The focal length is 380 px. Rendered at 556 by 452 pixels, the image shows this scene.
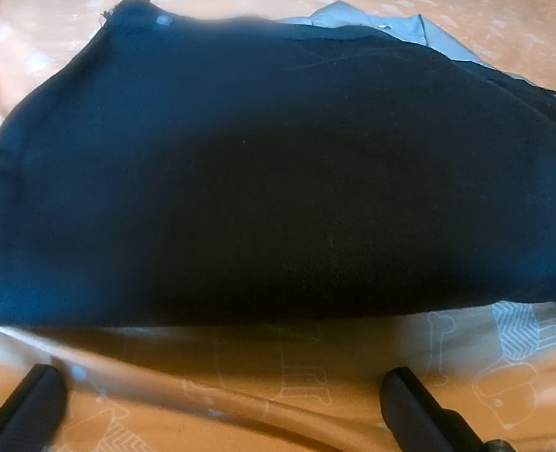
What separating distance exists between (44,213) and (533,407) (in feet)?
0.58

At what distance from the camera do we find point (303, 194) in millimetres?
109

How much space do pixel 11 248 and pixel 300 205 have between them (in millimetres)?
87

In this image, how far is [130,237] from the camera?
0.320 feet

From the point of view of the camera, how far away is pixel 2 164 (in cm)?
11.8

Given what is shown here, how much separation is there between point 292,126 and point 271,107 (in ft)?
0.05

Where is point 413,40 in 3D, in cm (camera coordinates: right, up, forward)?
(13.7, 18.2, 32.1)

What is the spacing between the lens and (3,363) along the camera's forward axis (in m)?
0.08

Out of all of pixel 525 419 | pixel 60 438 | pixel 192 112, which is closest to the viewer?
pixel 60 438

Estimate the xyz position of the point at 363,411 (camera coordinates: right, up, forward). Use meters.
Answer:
(0.026, -0.051, 0.095)

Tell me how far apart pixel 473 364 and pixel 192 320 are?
9.3cm

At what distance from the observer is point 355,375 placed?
0.10 meters

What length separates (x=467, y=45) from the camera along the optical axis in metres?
0.39

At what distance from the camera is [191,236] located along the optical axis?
0.10 m

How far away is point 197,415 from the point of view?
86mm

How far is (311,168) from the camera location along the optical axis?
11.7cm

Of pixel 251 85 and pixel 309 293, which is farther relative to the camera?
pixel 251 85

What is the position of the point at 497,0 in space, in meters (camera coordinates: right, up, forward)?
(0.555, 0.558, 0.682)

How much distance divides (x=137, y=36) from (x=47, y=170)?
0.12 m

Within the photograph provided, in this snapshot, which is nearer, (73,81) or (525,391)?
(525,391)

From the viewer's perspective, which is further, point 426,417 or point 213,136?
point 213,136

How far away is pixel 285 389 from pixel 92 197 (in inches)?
3.26

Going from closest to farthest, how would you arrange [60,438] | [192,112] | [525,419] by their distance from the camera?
[60,438] → [525,419] → [192,112]
